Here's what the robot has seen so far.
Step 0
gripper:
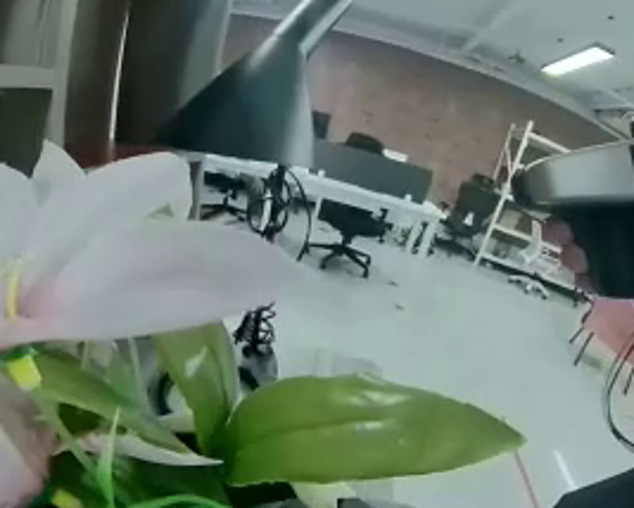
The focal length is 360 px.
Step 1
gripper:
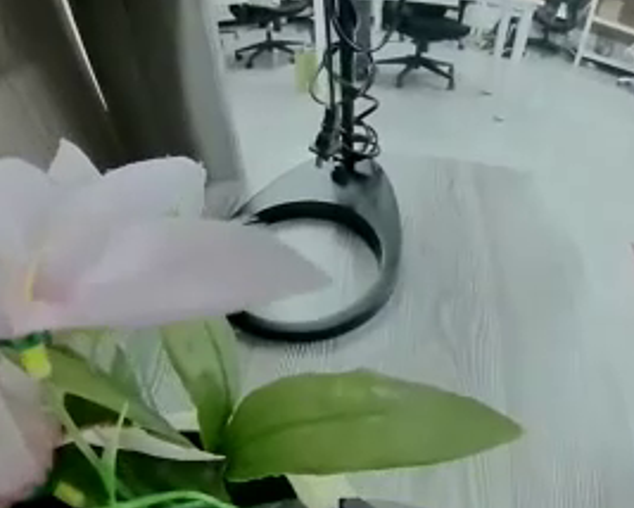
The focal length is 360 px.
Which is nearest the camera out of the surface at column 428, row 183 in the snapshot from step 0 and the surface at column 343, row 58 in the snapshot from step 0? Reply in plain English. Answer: Looks like the surface at column 428, row 183 in the snapshot from step 0.
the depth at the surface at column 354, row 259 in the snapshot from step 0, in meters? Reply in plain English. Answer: The camera is 3.15 m from the surface at column 354, row 259 in the snapshot from step 0.
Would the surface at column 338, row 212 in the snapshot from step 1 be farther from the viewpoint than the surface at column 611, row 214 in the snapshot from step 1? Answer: no
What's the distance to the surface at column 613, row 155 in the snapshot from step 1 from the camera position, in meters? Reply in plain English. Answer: Estimated at 1.89 m.
